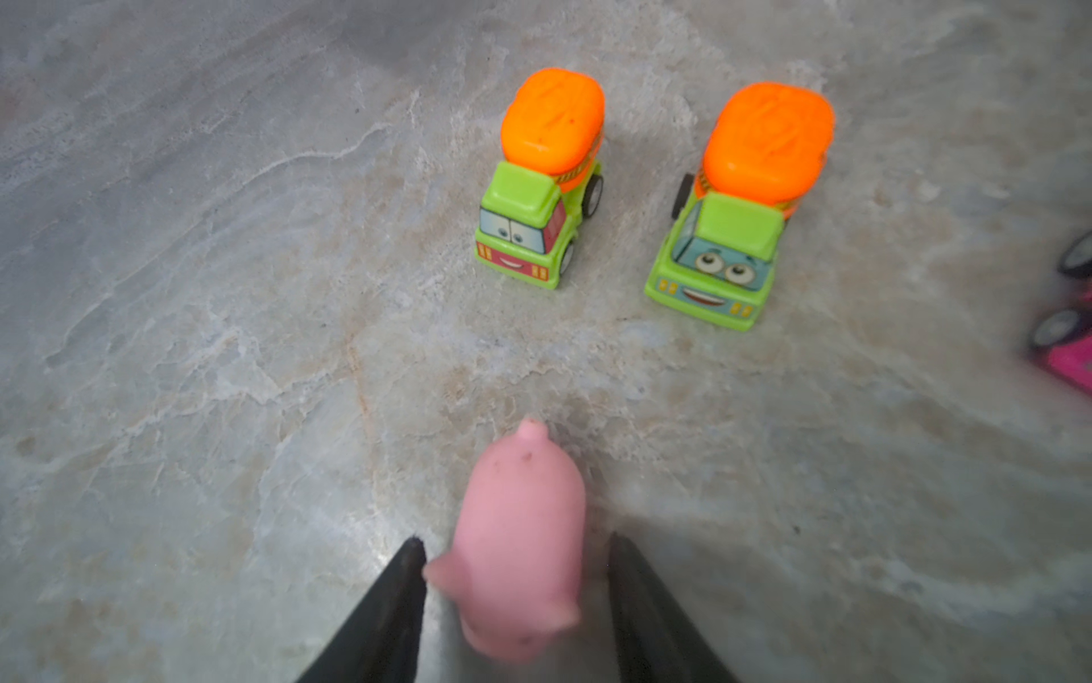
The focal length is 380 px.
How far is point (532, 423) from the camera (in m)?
0.098
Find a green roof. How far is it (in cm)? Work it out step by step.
Position in the image: (745, 226)
Opposite edges: (731, 247), (748, 201)
Size in the image = √((748 - 731)² + (247 - 201)²) = 49 px
True size ≈ 1.1 cm
Distance = focal length × true size / size in the image = 380 × 1.1 / 49 = 8.5 cm
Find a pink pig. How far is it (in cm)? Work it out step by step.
Position in the image: (506, 572)
Opposite edges: (450, 597), (585, 495)
Size in the image = √((585 - 450)² + (597 - 495)²) = 169 px
True size ≈ 3.6 cm
Distance = focal length × true size / size in the image = 380 × 3.6 / 169 = 8.1 cm
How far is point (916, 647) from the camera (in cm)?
8.3
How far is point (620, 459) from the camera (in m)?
0.106
